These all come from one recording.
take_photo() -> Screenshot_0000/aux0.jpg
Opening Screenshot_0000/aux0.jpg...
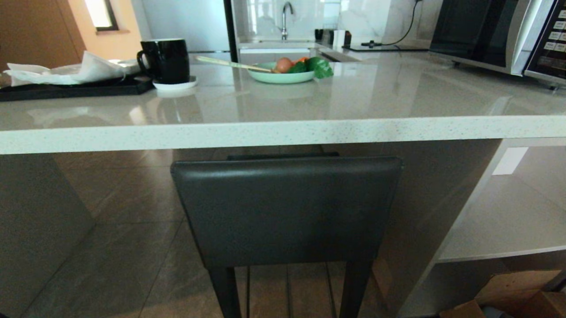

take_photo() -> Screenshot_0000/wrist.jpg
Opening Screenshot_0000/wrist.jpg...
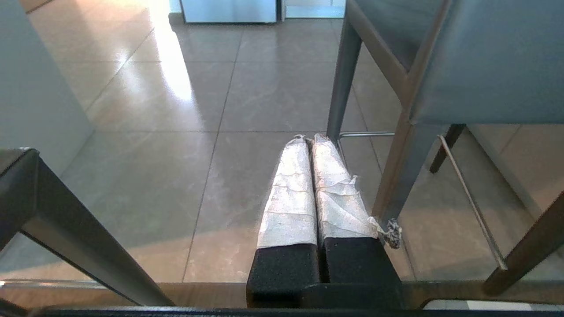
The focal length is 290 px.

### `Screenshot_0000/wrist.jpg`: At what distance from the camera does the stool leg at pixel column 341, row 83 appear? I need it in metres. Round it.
0.7

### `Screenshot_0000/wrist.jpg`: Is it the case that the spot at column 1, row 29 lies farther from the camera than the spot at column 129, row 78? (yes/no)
no

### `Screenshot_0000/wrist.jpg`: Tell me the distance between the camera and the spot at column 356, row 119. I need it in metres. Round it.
1.2

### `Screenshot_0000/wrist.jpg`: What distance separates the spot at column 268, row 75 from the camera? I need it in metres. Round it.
1.4

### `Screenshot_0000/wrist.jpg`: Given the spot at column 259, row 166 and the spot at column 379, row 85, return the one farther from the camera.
spot at column 379, row 85

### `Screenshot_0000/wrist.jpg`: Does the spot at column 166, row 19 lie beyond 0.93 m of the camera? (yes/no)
yes

